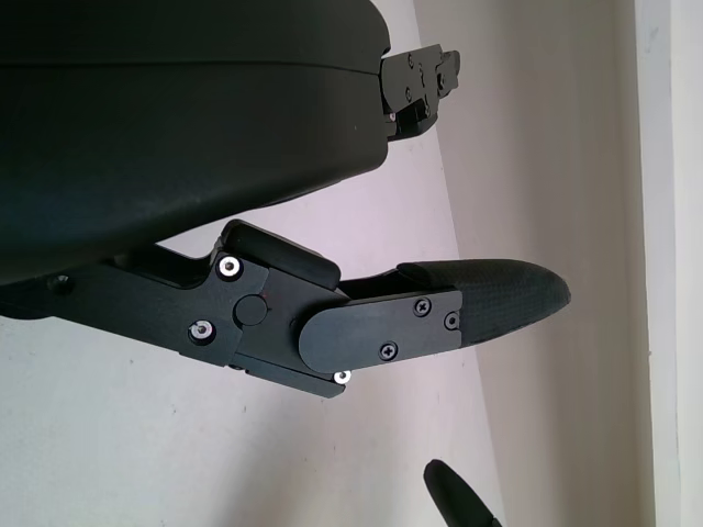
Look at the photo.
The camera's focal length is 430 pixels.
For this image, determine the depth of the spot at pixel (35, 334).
roughly 0.119 m

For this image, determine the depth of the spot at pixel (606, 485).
roughly 0.461 m

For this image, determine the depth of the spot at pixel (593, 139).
roughly 0.348 m

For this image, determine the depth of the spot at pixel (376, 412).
roughly 0.261 m

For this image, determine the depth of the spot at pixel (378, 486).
roughly 0.256 m

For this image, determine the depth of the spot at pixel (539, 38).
roughly 0.340 m

